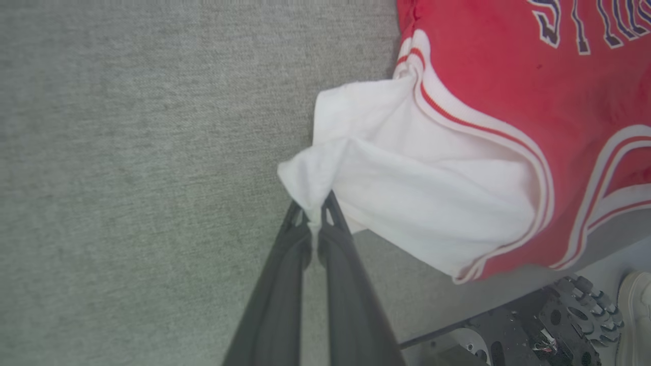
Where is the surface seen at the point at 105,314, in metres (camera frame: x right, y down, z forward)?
(-0.095, 0.060, 0.103)

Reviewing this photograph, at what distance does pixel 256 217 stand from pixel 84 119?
0.270ft

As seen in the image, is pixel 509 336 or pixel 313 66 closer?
pixel 313 66

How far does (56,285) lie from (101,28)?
0.111m

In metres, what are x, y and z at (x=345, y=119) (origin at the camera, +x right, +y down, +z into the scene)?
(0.010, -0.026, 0.115)

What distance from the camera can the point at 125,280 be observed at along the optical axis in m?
0.104

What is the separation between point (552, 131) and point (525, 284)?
10.4cm

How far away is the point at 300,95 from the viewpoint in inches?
4.67

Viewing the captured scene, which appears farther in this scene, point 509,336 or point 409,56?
point 509,336

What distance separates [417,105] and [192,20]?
11.3 centimetres

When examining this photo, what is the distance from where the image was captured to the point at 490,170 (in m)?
0.128

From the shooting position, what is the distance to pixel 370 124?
11.8cm

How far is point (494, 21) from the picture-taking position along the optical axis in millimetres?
140

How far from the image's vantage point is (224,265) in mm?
113

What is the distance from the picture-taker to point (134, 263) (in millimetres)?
104

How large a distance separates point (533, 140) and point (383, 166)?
0.091 metres

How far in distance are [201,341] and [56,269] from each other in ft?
0.225

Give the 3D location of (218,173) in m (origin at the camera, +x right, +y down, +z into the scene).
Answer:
(-0.047, -0.001, 0.111)

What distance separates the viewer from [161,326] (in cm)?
10.8

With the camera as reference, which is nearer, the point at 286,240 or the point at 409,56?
the point at 286,240

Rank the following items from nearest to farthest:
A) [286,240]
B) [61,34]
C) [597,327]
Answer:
1. [286,240]
2. [61,34]
3. [597,327]

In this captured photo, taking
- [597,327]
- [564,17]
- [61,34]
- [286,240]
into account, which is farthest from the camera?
[597,327]

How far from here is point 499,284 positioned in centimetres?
16.1
